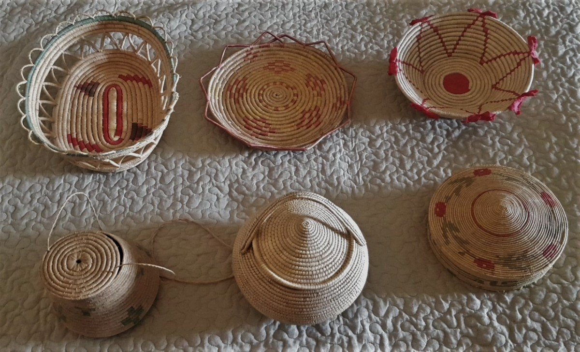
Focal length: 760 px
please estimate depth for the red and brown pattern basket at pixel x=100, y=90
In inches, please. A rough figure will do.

around 51 in

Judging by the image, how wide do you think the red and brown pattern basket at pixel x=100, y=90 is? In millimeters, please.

around 280 mm

